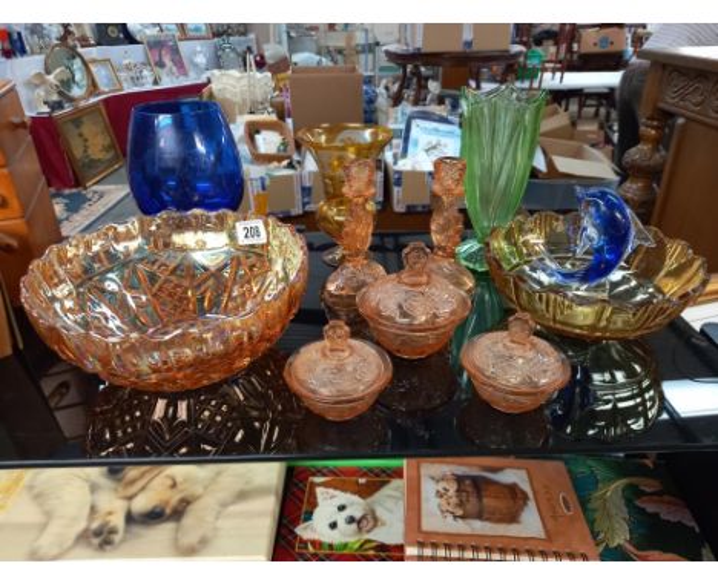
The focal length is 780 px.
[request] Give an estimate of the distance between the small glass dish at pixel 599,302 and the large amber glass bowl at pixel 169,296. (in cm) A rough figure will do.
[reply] About 41 cm, straight-line.
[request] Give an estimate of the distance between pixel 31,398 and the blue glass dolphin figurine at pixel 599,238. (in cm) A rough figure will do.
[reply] About 52 cm, straight-line.
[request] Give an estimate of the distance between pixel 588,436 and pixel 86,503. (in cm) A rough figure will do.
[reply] About 51 cm, straight-line.
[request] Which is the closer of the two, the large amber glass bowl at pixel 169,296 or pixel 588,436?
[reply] That's pixel 588,436.
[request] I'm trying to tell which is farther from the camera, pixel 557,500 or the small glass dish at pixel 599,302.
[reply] The more distant is pixel 557,500.
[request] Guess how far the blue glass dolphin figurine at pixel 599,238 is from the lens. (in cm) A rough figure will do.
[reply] Its depth is about 71 cm.
